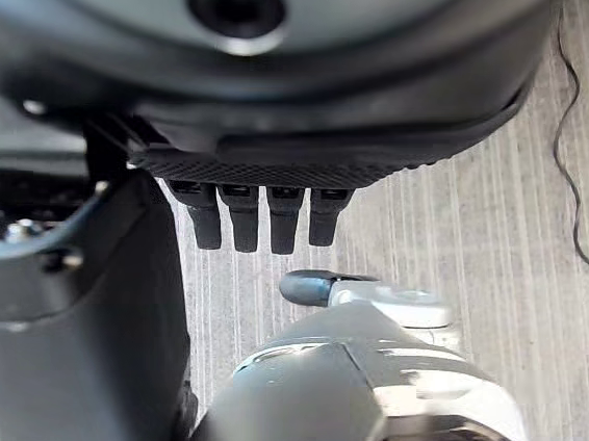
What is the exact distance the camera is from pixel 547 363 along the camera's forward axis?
50.6 centimetres

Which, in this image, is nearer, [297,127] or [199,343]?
[297,127]

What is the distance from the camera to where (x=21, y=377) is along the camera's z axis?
4.4cm

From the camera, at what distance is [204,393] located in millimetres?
571

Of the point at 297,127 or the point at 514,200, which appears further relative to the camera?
the point at 514,200

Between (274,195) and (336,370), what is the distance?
0.220 feet

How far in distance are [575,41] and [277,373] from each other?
2.451ft

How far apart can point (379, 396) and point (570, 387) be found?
63.7cm

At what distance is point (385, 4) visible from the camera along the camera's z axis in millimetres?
43

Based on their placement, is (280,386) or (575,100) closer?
(280,386)

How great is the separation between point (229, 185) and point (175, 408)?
0.07 m

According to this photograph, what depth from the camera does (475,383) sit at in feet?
0.27

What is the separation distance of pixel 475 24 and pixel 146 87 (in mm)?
49

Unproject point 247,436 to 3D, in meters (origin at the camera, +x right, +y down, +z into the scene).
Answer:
(-0.012, 0.054, 0.076)

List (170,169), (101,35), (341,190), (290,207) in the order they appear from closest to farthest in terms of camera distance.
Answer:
(101,35) → (170,169) → (341,190) → (290,207)

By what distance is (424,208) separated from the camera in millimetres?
556

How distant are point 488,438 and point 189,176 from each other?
0.09 m

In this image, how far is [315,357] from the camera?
97 mm

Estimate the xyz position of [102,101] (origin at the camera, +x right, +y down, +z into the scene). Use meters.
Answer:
(-0.029, -0.018, 0.047)

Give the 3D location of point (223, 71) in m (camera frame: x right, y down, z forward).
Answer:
(-0.010, -0.022, 0.046)

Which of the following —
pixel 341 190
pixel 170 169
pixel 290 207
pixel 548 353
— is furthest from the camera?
pixel 548 353

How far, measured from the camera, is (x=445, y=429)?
0.06m

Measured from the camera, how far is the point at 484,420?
0.07m
